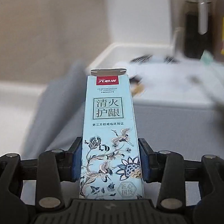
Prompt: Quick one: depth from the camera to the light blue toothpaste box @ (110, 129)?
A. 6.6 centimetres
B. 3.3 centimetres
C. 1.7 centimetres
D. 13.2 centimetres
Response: D

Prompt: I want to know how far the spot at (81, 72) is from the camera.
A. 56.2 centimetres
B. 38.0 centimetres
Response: B

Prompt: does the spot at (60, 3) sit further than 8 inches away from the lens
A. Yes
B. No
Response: A

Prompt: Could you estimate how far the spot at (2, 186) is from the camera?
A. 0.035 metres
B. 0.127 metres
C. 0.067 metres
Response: C

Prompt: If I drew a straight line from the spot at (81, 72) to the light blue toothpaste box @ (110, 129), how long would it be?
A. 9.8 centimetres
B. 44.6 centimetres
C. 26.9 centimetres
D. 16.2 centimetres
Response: C

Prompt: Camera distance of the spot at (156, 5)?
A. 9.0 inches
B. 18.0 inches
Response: B

